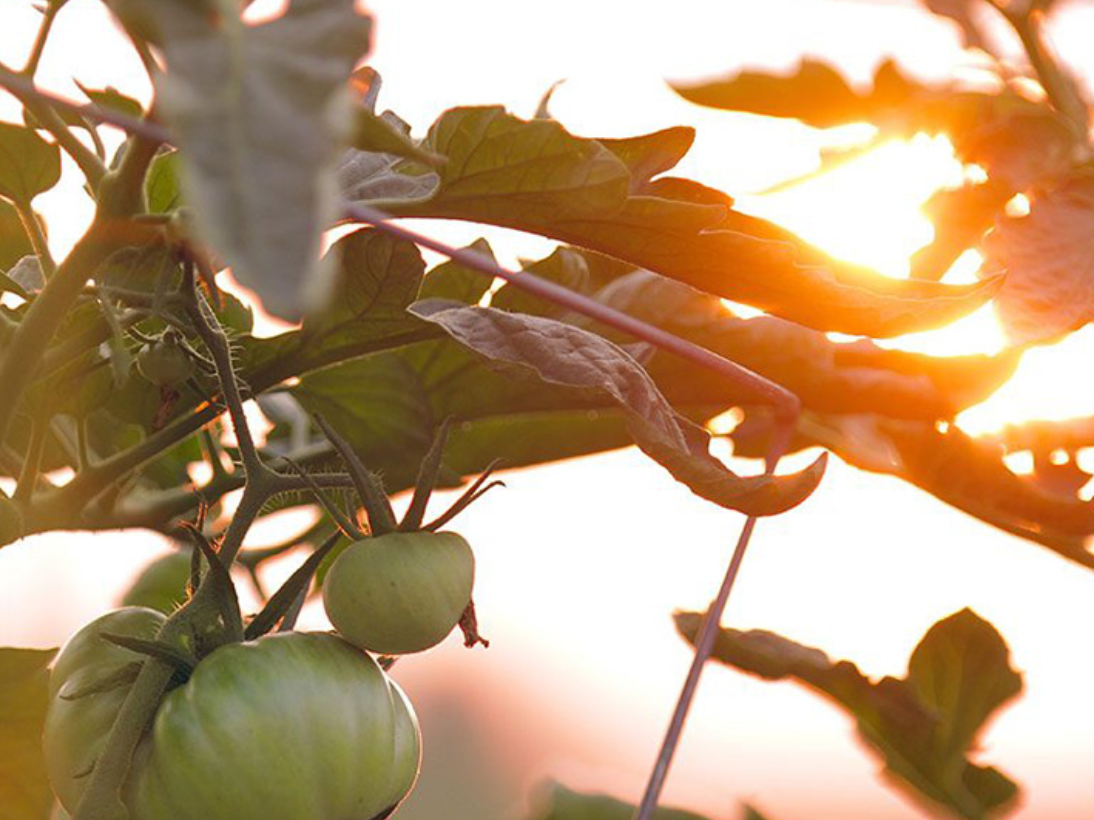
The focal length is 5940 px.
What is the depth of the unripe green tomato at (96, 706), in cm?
125.8
